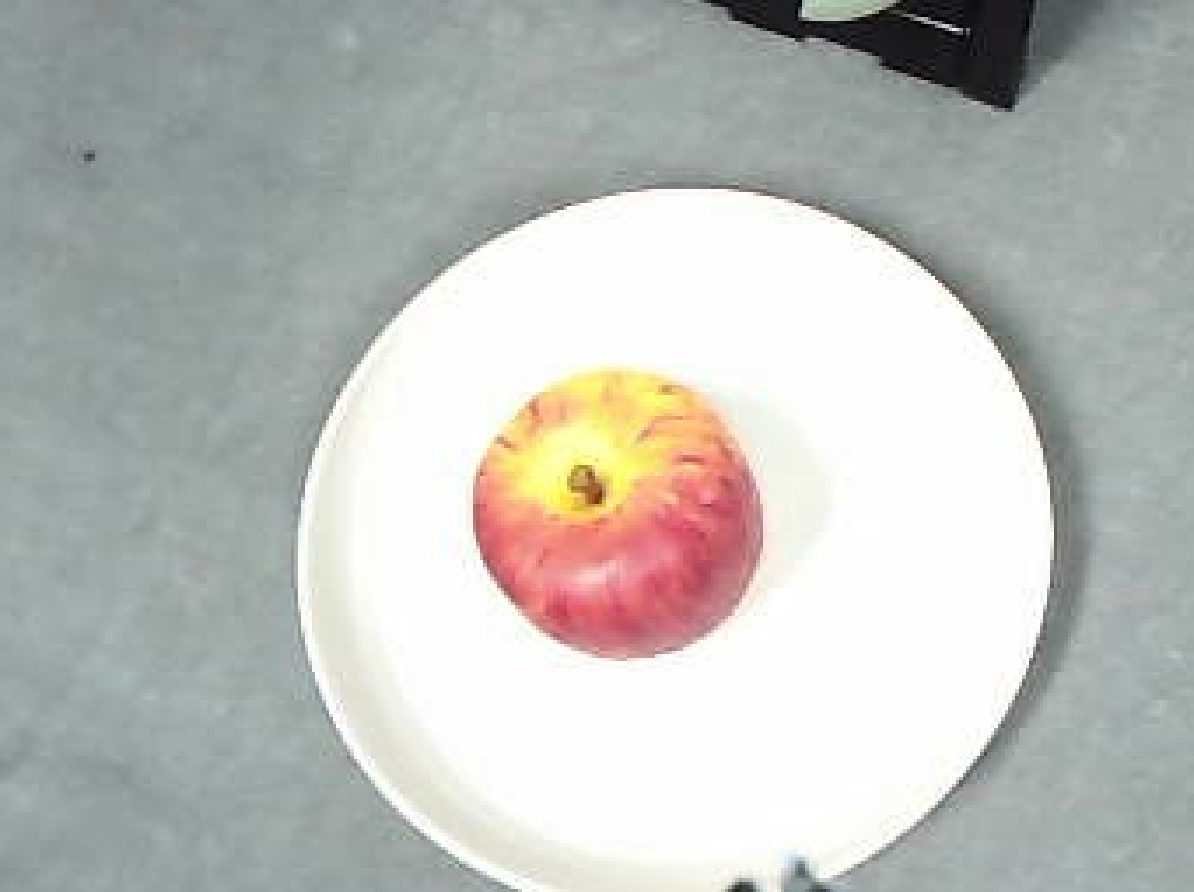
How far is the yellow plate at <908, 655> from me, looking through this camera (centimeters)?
around 43.4 cm
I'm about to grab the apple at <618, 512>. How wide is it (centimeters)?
around 6.8 cm
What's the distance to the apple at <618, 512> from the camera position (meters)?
around 0.384 m
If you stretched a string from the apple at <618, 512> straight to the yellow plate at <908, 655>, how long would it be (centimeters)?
around 9.7 cm
